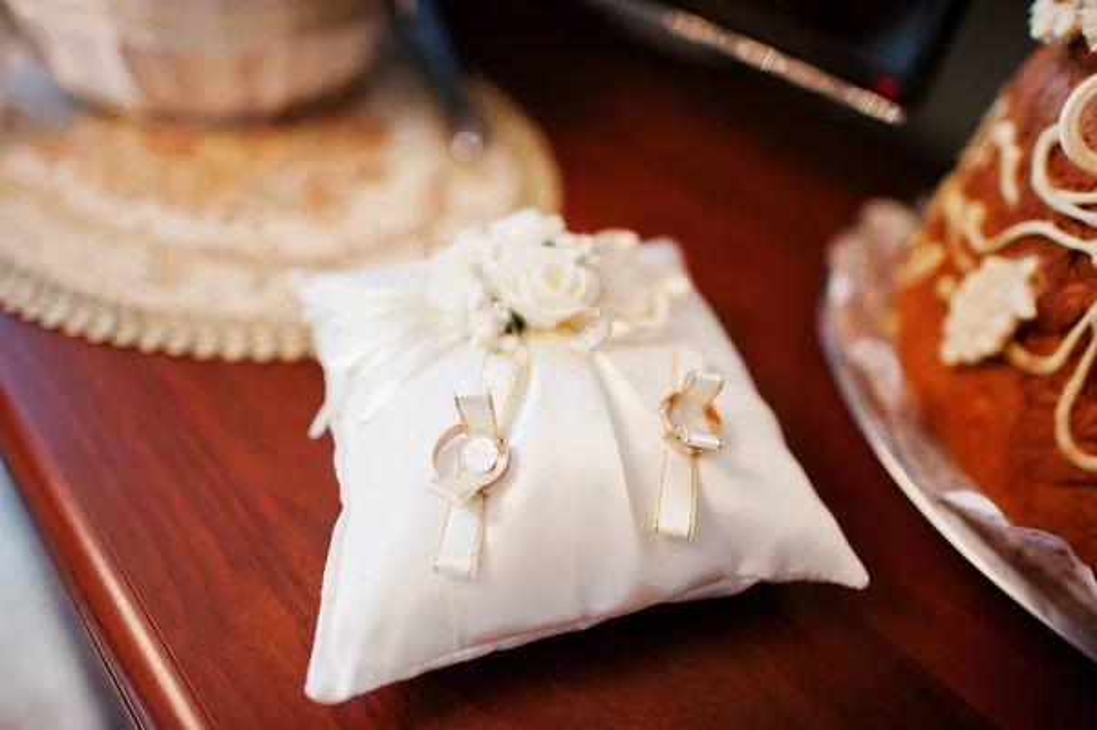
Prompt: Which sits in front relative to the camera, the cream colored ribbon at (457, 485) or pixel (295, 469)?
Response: the cream colored ribbon at (457, 485)

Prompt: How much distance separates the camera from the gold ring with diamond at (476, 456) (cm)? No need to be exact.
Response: 30 cm

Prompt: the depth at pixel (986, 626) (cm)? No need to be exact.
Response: 36 cm

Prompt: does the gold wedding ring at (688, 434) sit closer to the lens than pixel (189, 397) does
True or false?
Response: true

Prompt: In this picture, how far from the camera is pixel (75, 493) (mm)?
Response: 346 mm

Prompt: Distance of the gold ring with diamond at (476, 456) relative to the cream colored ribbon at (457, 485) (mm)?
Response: 11 mm

